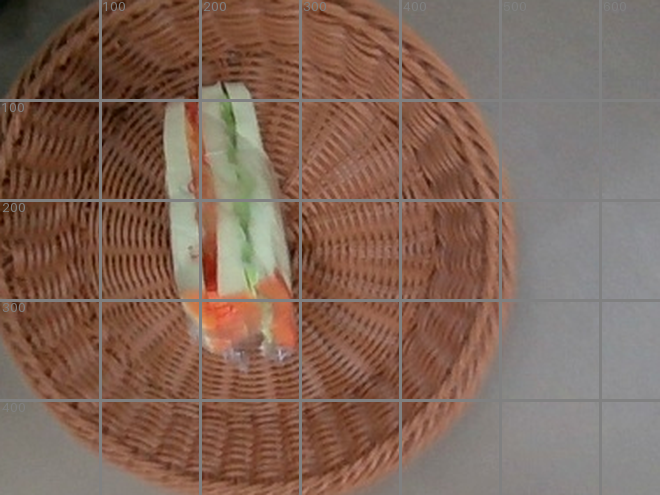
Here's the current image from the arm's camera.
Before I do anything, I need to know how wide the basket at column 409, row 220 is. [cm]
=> Just about 28.2cm.
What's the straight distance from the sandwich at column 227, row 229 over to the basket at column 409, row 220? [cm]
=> Somewhere around 13.0cm.
